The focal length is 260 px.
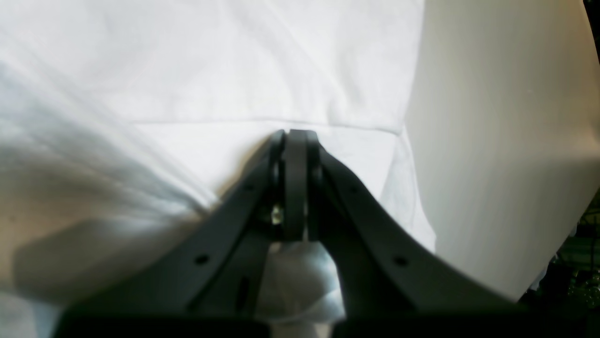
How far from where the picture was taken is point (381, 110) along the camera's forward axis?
153 millimetres

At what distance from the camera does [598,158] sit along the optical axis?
605 mm

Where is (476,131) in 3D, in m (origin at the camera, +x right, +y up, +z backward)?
(0.172, 0.037, -0.250)

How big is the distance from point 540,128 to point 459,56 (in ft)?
0.772

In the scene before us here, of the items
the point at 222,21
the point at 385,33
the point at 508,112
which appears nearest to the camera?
the point at 222,21

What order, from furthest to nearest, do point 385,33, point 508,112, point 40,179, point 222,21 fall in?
1. point 508,112
2. point 385,33
3. point 222,21
4. point 40,179

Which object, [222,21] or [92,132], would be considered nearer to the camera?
[92,132]

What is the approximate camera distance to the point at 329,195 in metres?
0.086

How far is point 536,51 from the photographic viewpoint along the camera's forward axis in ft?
1.189

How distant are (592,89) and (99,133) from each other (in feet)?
3.056

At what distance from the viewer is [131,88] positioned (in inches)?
3.56

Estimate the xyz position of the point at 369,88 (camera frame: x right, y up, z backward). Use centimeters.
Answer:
(4.0, 4.7, -15.0)

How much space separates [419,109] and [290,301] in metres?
0.165

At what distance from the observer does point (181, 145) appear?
0.098m

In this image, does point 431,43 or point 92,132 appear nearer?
point 92,132

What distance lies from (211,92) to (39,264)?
81 mm

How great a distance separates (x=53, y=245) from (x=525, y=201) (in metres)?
0.432

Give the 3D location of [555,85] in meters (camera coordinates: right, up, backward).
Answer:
(0.415, 0.137, -0.412)

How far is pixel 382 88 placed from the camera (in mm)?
156

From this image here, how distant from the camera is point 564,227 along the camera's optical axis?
1.362ft

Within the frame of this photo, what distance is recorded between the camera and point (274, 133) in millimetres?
117

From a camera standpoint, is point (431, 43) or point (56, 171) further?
point (431, 43)

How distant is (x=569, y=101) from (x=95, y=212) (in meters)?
0.683
